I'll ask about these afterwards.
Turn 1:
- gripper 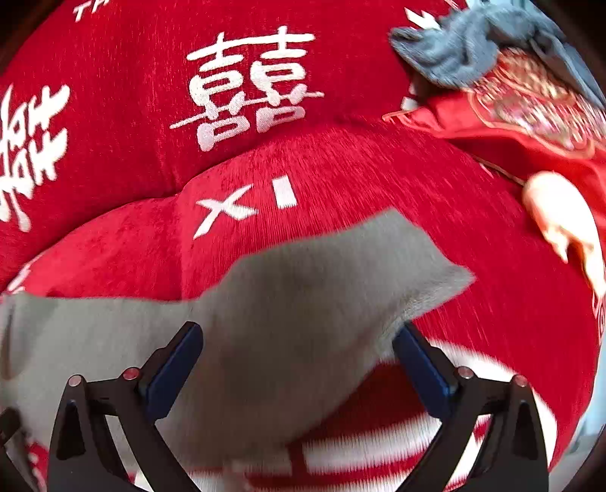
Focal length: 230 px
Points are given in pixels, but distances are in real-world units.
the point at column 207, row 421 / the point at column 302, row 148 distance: 273 mm
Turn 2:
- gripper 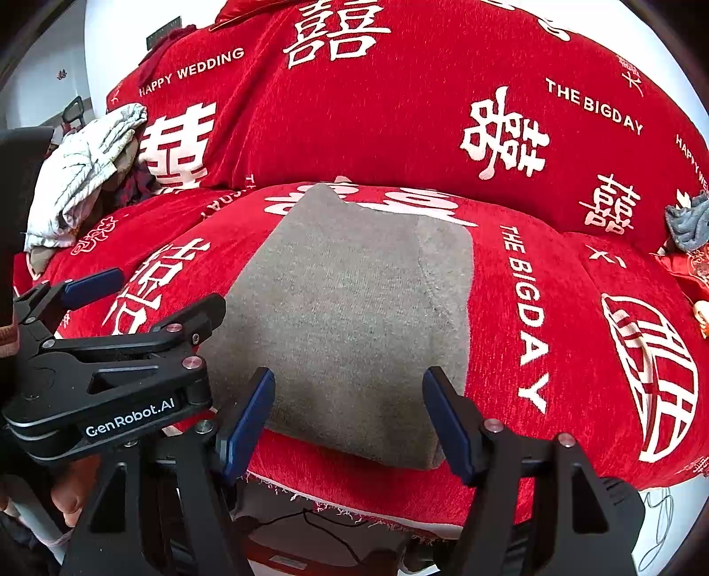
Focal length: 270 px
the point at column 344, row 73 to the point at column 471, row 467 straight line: 630 mm
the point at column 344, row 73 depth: 416 mm
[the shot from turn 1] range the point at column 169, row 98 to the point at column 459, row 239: 309 mm
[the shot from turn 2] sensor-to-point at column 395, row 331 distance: 184 mm
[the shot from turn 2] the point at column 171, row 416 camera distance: 72 mm
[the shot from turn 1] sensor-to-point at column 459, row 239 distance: 136 mm
